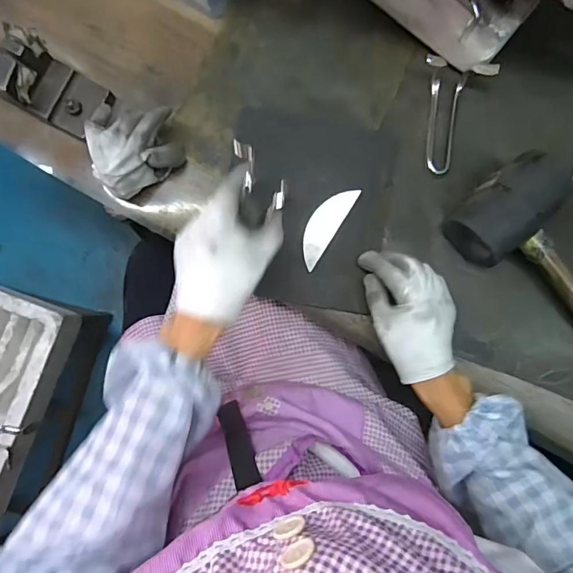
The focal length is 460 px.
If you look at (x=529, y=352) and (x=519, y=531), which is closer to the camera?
(x=519, y=531)

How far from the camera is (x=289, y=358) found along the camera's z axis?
55.8 centimetres

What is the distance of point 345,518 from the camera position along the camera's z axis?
274 millimetres

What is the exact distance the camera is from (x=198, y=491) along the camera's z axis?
1.441ft

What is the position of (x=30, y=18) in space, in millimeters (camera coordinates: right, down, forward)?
(-298, -312, 536)

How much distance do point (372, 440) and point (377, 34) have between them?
46.3 cm

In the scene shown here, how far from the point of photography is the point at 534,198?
1.492ft

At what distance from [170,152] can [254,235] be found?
177 millimetres

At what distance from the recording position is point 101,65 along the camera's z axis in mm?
527

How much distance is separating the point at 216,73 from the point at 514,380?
48.6 centimetres

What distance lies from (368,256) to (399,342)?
0.098 meters

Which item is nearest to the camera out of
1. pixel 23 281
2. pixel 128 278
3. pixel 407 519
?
pixel 407 519

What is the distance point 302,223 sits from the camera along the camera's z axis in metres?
0.505

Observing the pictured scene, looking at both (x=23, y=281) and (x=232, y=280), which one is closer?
(x=232, y=280)

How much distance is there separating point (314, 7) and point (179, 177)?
0.846 ft

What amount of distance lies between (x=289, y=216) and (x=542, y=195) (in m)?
0.256

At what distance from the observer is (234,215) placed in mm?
380

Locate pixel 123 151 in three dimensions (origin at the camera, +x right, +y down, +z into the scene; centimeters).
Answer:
(-16.3, -13.6, 46.2)

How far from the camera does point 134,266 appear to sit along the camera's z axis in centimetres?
69.9

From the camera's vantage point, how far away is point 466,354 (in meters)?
0.521

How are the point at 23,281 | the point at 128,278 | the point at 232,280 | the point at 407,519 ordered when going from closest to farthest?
the point at 407,519 < the point at 232,280 < the point at 128,278 < the point at 23,281

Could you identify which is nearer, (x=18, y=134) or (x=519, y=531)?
(x=519, y=531)

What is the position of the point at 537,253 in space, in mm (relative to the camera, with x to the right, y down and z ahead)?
(264, -35, 485)
